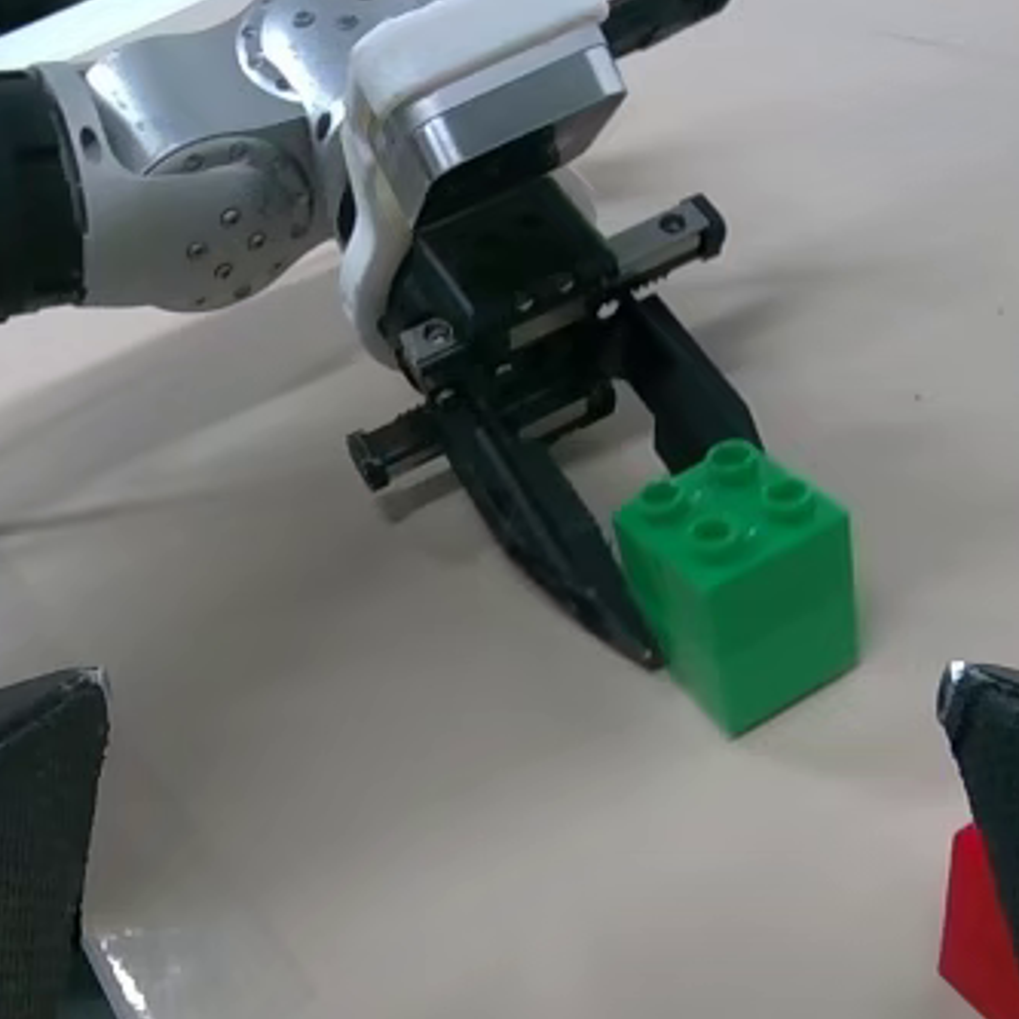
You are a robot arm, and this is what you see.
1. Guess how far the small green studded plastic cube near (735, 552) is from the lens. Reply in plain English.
The small green studded plastic cube near (735, 552) sits 20.3 centimetres from the camera.
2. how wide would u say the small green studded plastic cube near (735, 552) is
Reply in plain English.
The small green studded plastic cube near (735, 552) measures 3.9 centimetres across.
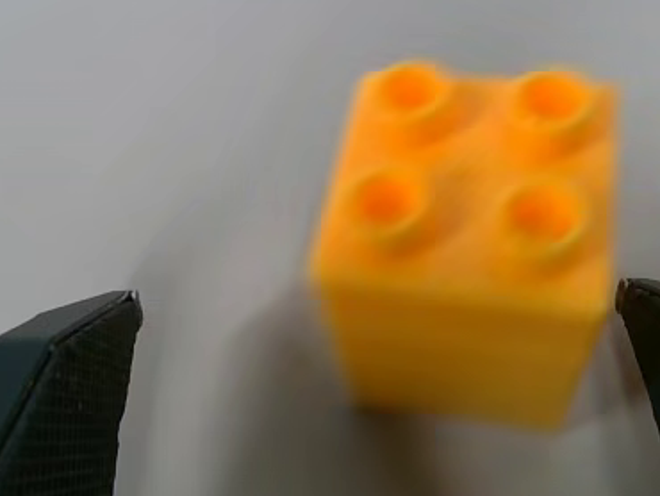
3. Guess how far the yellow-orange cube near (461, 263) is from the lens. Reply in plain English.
The yellow-orange cube near (461, 263) sits 7.8 centimetres from the camera.
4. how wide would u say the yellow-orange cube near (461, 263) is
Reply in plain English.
The yellow-orange cube near (461, 263) measures 3.3 centimetres across.
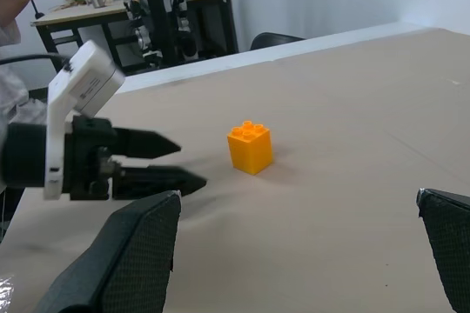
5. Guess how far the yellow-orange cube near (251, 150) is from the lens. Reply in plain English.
The yellow-orange cube near (251, 150) sits 32.0 centimetres from the camera.
